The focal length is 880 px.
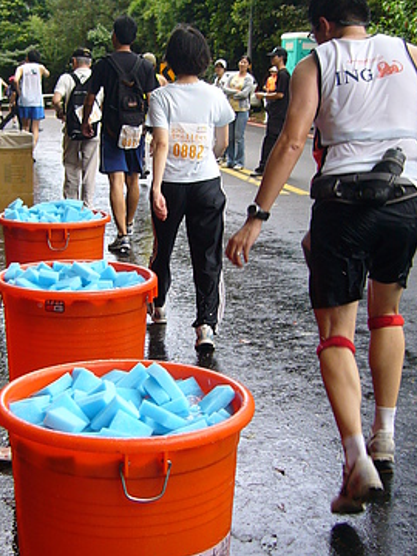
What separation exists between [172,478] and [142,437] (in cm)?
13

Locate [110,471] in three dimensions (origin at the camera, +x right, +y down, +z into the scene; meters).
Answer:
(-0.24, 0.48, 2.15)

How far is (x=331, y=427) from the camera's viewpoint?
14.8 ft

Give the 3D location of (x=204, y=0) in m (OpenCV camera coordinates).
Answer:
(-0.23, -15.37, 49.41)

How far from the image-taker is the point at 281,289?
755cm

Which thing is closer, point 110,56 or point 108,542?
point 108,542

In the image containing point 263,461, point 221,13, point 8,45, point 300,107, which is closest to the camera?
point 300,107

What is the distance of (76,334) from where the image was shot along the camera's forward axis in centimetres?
370

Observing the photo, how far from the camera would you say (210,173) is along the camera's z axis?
18.4ft

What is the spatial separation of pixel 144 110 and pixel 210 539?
6.29 m

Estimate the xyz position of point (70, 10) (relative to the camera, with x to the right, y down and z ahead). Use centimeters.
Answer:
(-995, -1928, 6352)

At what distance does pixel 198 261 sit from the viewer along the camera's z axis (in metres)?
5.64

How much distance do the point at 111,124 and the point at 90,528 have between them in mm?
6210

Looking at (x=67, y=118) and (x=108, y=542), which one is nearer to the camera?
(x=108, y=542)

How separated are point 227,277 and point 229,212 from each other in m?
3.22

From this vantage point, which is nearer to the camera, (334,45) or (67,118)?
(334,45)

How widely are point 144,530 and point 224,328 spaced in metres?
4.10

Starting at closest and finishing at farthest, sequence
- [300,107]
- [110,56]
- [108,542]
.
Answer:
1. [108,542]
2. [300,107]
3. [110,56]

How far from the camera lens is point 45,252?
512 cm

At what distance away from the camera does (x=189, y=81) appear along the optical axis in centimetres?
555

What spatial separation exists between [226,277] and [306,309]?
1310 millimetres

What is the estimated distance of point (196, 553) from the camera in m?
2.31

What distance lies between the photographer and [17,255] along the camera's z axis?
16.7 ft
